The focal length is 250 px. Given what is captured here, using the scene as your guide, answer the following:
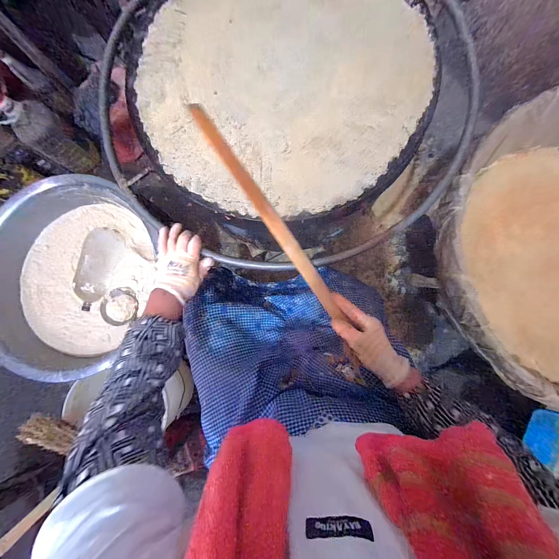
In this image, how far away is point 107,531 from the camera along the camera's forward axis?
194 mm

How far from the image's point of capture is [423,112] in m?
0.484

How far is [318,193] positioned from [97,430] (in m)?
0.476

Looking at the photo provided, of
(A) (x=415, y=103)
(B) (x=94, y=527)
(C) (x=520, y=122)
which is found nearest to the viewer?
(B) (x=94, y=527)

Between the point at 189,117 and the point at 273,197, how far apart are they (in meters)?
0.245

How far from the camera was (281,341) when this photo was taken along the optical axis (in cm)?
55.4

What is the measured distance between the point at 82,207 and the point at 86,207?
2.3cm

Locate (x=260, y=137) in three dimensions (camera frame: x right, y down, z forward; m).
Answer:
(-0.039, -0.285, 0.496)

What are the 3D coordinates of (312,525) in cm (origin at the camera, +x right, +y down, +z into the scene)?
(2.6, 19.4, 19.5)

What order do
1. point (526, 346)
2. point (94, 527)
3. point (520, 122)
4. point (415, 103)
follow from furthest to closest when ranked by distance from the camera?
point (526, 346) > point (520, 122) > point (415, 103) > point (94, 527)

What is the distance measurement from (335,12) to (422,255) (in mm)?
789

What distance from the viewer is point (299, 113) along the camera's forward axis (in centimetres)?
49.1

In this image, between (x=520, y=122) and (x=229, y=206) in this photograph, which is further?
(x=520, y=122)

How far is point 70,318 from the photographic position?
0.727 meters

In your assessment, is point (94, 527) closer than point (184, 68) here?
Yes

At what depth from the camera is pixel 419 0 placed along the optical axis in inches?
20.18

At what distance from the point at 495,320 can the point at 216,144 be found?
0.844 meters

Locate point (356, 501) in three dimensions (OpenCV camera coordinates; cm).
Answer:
(6.7, 19.2, 21.4)

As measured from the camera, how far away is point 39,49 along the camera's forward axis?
2.616 feet

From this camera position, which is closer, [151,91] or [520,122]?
[151,91]

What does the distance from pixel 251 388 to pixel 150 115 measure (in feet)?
1.944

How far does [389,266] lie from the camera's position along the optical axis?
3.226 ft

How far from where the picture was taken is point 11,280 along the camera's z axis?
0.736 meters
